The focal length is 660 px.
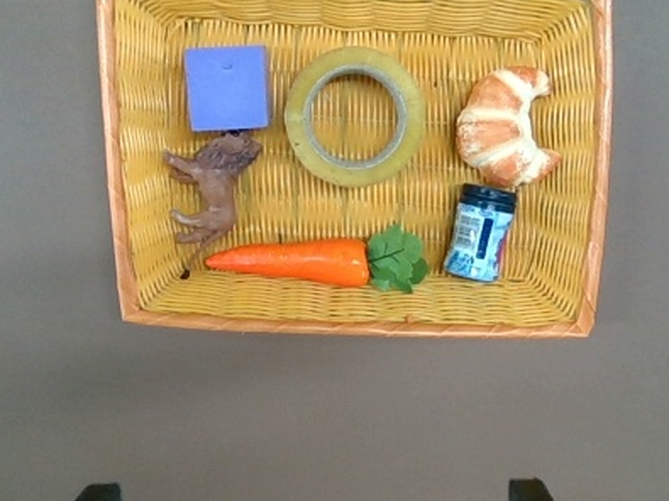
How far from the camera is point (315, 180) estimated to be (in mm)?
576

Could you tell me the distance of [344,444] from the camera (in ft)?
2.03

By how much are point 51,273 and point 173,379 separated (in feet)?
0.48

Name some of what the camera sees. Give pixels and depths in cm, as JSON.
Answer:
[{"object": "tape", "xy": [354, 117], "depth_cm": 56.6}, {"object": "croissant", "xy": [507, 127], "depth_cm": 52.0}, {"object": "yellow basket", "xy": [585, 151], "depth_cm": 51.8}, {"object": "cube", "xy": [229, 88], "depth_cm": 50.5}]

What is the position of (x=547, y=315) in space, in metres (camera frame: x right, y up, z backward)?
(0.181, -0.055, -0.547)

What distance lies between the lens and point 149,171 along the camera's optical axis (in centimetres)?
54.7

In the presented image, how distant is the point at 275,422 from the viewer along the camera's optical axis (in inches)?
24.26

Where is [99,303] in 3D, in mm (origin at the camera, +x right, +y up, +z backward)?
(-212, -48, -599)

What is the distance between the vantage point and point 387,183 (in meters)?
0.57

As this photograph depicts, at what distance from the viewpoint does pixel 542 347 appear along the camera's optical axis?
60.1 cm

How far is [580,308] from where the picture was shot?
1.745ft

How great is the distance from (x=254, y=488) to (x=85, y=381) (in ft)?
0.61

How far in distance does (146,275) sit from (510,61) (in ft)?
1.16

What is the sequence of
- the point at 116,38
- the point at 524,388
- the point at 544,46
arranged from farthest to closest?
the point at 524,388 → the point at 544,46 → the point at 116,38

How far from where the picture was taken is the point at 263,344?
0.60m

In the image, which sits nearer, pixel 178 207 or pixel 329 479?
pixel 178 207

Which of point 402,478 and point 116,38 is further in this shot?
point 402,478

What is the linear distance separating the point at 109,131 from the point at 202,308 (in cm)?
15.7
